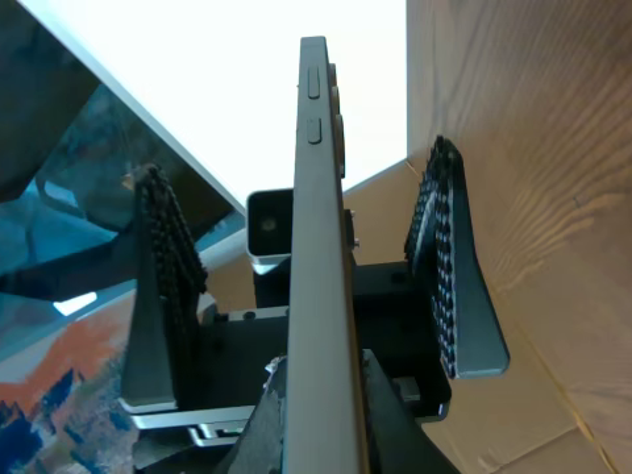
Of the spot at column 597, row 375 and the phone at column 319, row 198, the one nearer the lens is the phone at column 319, row 198.
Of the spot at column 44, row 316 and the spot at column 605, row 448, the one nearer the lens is the spot at column 605, row 448.
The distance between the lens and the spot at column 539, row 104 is 393mm.
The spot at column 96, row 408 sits 862mm from the camera.
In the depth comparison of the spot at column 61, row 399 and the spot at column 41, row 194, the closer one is the spot at column 41, row 194.
